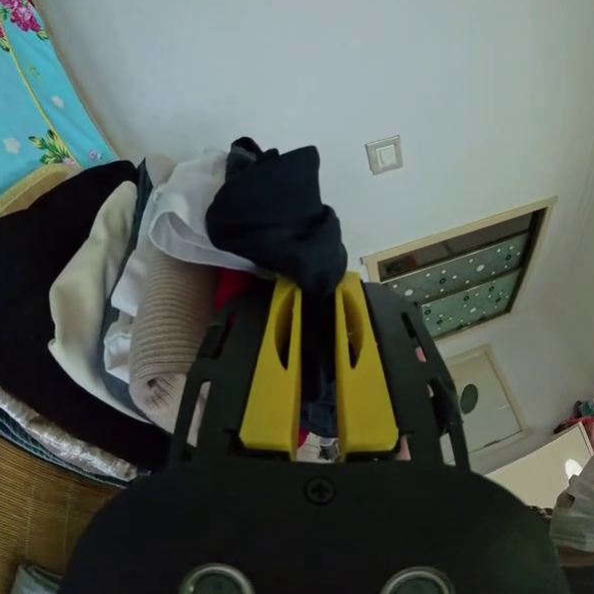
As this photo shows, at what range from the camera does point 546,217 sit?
1.590m

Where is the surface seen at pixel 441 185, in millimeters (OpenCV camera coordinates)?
(869, -660, 1457)

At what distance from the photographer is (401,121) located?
1.155 metres

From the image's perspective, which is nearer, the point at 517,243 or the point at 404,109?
the point at 404,109

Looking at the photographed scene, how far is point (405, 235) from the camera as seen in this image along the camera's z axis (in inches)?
69.54

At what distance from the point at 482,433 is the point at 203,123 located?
365.0cm

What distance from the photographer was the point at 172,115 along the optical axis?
1.043 metres

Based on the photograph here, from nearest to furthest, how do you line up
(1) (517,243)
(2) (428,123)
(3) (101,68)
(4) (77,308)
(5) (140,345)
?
1. (5) (140,345)
2. (4) (77,308)
3. (3) (101,68)
4. (2) (428,123)
5. (1) (517,243)

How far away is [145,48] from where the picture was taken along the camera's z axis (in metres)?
0.775

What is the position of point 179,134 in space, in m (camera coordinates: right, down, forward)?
(-0.568, -0.759, 1.123)

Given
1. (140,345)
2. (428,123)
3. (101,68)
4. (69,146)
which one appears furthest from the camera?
(428,123)

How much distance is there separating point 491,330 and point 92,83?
13.211ft

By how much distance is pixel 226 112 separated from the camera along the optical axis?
107.5 cm

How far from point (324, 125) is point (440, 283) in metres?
1.721

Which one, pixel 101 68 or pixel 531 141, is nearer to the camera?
pixel 101 68

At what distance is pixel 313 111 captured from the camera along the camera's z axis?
111.3cm

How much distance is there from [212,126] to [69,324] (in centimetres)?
124.9

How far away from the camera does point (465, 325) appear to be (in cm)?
281.2

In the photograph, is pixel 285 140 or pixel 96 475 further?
pixel 285 140

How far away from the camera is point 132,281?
0.191m

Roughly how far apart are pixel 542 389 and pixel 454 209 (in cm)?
242.8

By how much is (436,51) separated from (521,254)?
1.977m

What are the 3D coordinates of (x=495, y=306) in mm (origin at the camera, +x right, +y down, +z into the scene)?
(2171, 143, 2609)
